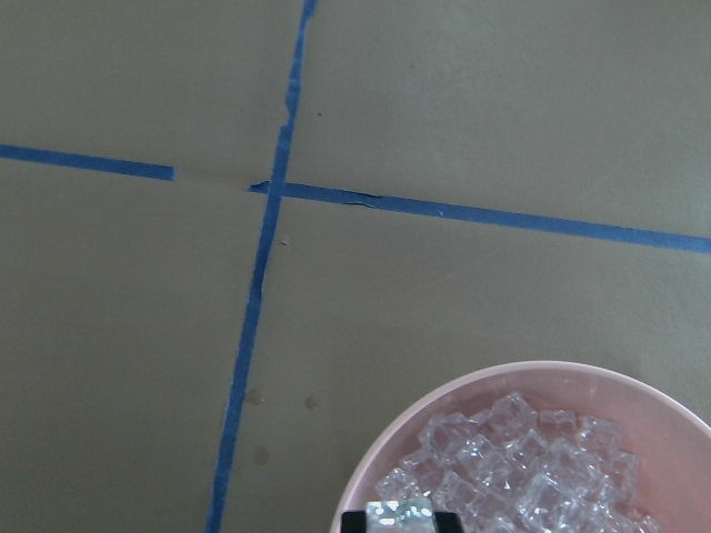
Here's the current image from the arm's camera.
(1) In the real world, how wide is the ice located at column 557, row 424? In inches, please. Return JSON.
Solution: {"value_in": 0.8}
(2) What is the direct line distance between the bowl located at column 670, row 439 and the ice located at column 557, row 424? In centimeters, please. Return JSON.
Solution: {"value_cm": 5.4}
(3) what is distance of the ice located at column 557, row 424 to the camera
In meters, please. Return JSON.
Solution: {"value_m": 0.284}
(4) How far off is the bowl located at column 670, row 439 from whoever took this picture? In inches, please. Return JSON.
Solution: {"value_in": 9.9}
